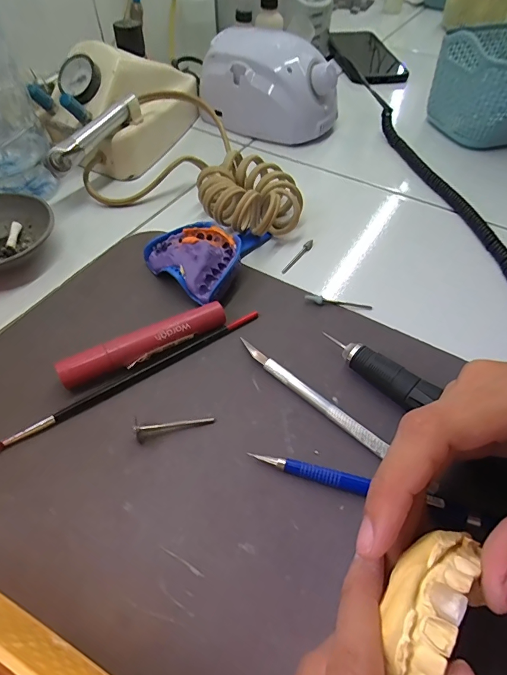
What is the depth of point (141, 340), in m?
0.239
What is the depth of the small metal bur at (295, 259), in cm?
31.5
